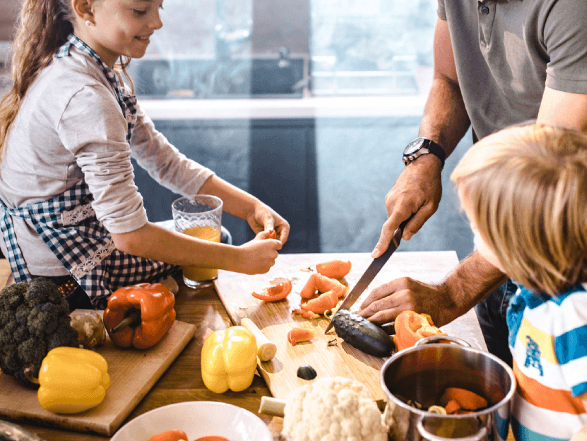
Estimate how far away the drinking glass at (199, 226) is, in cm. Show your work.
Edges: (197, 195), (197, 286)
Actual size ≈ 18.2 cm
Apparent size = 286 - 195 = 91 px
Focal length ≈ 730 px
Depth = focal length × actual size / apparent size = 730 × 18.2 / 91 = 146.0 cm
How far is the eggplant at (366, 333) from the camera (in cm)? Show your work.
Edges: (333, 318), (393, 351)
Actual size ≈ 10.7 cm
Apparent size = √((393 - 333)² + (351 - 318)²) = 68 px
Depth = focal length × actual size / apparent size = 730 × 10.7 / 68 = 114.9 cm
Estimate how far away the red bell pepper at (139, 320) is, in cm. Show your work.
Edges: (103, 316), (175, 316)
Actual size ≈ 11.7 cm
Apparent size = 175 - 103 = 72 px
Depth = focal length × actual size / apparent size = 730 × 11.7 / 72 = 118.6 cm
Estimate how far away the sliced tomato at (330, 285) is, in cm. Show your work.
Edges: (311, 277), (348, 288)
Actual size ≈ 7.2 cm
Apparent size = √((348 - 311)² + (288 - 277)²) = 39 px
Depth = focal length × actual size / apparent size = 730 × 7.2 / 39 = 134.8 cm
